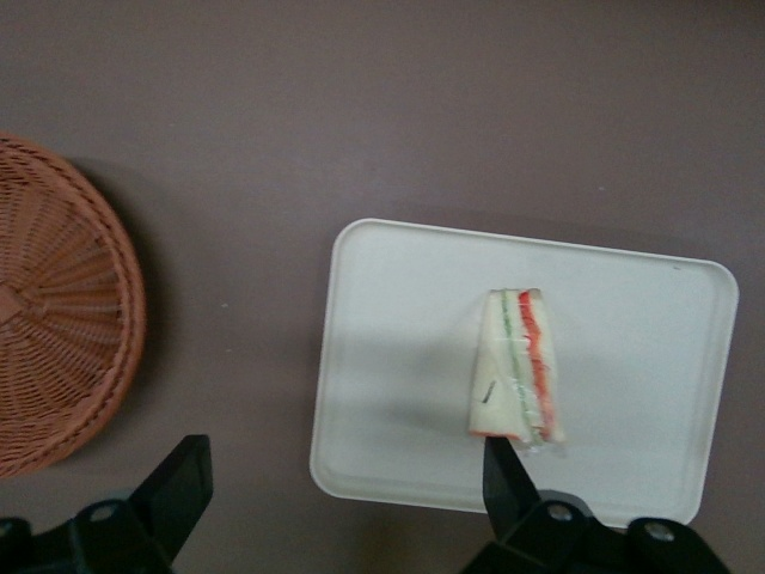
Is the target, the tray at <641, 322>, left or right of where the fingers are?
Right
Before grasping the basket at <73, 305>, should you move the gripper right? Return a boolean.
False
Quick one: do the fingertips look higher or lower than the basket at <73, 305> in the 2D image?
Lower
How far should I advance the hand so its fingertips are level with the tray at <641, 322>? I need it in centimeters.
27.5 centimeters
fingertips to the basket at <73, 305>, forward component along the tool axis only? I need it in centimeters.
26.3 centimeters
